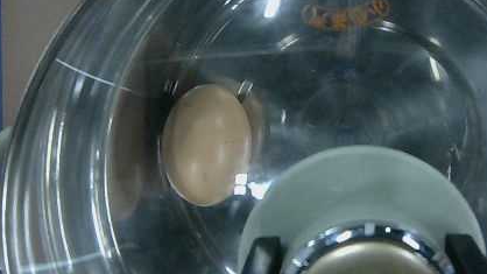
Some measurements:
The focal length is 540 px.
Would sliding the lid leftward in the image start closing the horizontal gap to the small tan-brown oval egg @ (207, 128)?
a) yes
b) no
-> a
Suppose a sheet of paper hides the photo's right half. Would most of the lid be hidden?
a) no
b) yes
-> b
